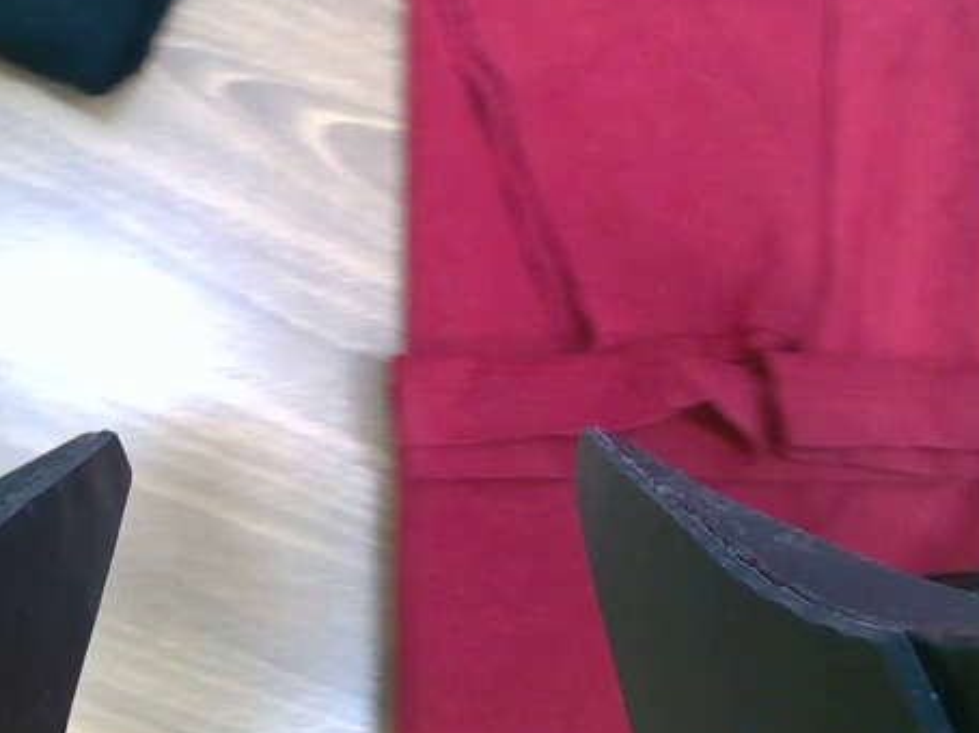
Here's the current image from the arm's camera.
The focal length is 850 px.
**Along the line the hand is pointing, how far ahead of the fingertips does the red cloth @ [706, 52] lie? (in cm)**
20.9 centimetres.

**can u tell if the red cloth is left or right of gripper**
Right.

